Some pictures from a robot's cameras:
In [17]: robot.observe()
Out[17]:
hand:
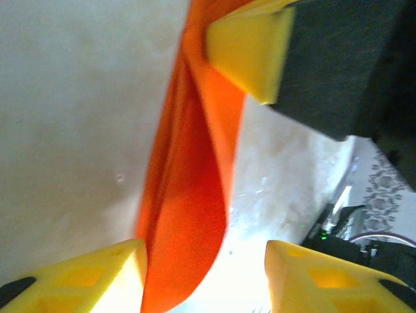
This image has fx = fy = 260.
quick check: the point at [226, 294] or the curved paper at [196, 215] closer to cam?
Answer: the curved paper at [196, 215]
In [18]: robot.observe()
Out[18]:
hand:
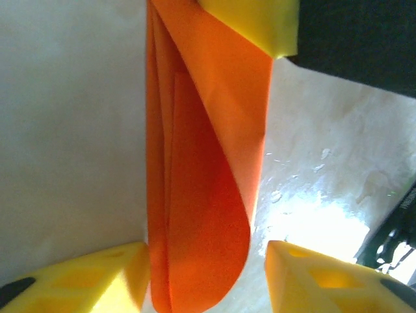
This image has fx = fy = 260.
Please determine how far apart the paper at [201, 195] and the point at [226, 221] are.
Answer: 1.7 cm
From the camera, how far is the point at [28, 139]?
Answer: 6.2 cm
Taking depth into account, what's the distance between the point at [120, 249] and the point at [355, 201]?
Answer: 20.2 cm
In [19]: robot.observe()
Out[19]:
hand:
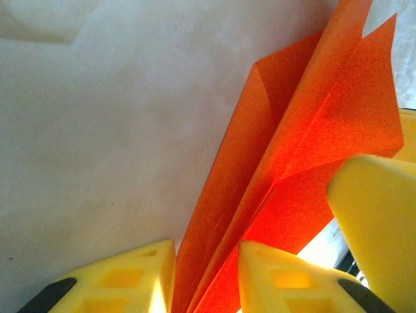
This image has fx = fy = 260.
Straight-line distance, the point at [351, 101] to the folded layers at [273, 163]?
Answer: 6.1 cm
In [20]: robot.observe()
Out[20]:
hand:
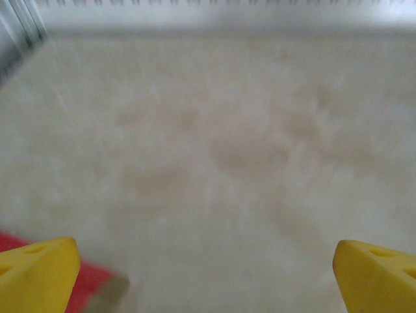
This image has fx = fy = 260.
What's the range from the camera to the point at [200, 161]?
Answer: 22.5 cm
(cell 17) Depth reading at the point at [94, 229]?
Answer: 9.0 cm
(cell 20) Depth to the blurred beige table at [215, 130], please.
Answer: 25.1 cm
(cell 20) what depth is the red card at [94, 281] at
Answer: 15.0 cm
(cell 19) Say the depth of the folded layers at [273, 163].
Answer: 10.7 cm
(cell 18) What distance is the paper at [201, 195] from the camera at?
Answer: 9.9 cm
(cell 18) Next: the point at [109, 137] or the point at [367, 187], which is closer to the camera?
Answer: the point at [109, 137]
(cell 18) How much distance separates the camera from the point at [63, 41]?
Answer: 6.1 cm
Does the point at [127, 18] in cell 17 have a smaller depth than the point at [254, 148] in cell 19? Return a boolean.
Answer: true
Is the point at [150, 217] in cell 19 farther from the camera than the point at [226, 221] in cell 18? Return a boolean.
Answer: false
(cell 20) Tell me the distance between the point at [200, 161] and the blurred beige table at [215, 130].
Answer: 4.3 cm
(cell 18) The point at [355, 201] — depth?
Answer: 21.2 cm
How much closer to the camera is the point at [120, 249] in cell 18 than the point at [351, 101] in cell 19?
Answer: 4.9 cm
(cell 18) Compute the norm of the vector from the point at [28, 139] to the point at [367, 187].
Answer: 24.5 cm
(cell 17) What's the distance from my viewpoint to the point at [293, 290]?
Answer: 6.7 cm
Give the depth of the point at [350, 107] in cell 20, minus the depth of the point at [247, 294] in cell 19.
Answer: 19.3 cm
